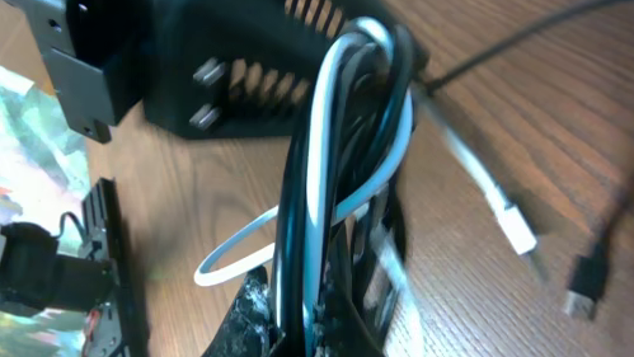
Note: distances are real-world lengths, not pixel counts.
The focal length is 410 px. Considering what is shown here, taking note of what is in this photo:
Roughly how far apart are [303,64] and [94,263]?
0.50m

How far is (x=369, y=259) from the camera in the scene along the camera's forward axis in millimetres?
316

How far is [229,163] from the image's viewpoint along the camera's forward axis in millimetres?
478

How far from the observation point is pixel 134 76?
115 millimetres

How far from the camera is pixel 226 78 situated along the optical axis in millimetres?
123

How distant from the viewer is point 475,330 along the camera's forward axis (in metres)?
0.27

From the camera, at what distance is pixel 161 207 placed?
53.4 centimetres

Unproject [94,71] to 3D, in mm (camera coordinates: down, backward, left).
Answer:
(-28, -100, 57)

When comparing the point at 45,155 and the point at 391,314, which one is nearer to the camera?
the point at 391,314

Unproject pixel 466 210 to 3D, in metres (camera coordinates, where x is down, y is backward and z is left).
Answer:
(0.022, -0.298, -0.103)

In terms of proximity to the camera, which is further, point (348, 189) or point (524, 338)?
point (524, 338)

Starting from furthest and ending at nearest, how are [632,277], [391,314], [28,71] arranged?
[28,71] > [391,314] > [632,277]

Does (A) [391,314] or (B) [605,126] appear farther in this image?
(A) [391,314]

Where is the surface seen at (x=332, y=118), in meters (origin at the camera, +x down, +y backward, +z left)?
(-0.013, -0.092, -0.003)

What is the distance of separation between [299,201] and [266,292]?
2.0 centimetres

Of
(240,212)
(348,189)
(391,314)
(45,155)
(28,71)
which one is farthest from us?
(45,155)

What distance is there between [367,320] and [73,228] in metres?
0.49

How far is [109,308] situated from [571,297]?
46.0 centimetres

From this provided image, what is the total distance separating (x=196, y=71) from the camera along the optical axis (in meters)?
0.11

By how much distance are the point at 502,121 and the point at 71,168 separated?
1.03 m

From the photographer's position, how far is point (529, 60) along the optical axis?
1.012ft

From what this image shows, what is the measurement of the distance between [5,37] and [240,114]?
0.89m

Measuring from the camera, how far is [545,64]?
30.0 centimetres
